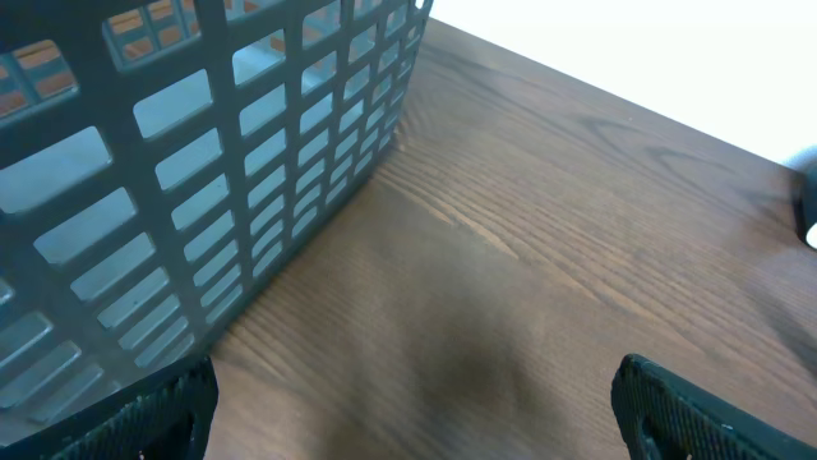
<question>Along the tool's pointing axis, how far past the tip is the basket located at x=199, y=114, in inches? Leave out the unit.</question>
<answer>2.5</answer>
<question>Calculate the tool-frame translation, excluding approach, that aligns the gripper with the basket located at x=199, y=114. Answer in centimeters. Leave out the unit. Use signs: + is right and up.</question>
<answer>(-6.7, 4.8)</answer>
